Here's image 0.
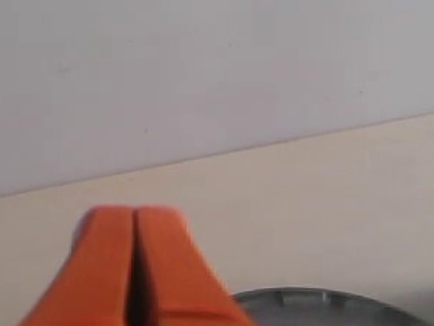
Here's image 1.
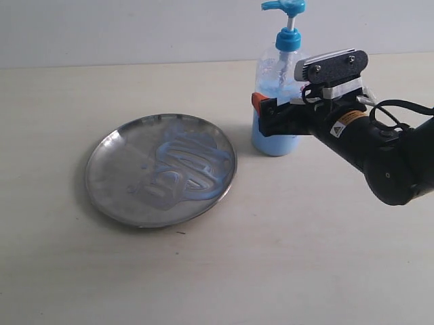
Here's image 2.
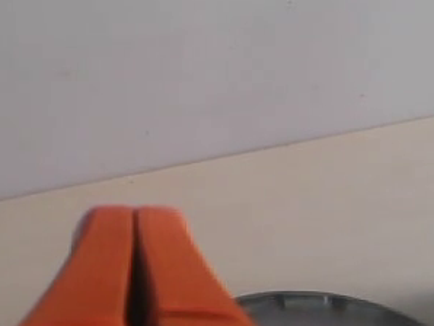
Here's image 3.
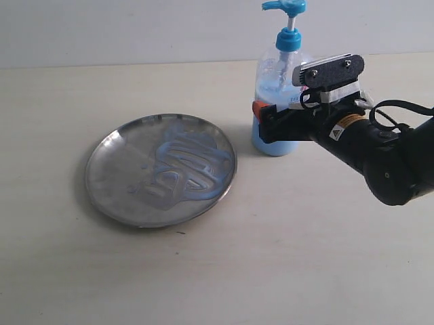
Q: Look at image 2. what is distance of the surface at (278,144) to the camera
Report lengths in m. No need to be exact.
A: 0.79 m
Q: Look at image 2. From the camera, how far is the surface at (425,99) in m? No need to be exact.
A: 0.84 m
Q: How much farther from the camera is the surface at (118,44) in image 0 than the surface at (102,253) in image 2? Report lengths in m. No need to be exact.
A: 0.56 m
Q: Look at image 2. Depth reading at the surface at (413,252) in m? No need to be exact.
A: 0.63 m
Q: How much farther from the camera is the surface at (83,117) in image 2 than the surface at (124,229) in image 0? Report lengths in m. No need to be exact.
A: 0.57 m
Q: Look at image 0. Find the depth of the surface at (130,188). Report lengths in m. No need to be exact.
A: 0.71 m
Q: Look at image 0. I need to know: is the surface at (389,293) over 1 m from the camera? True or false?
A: false
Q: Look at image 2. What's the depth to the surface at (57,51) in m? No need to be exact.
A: 0.63 m
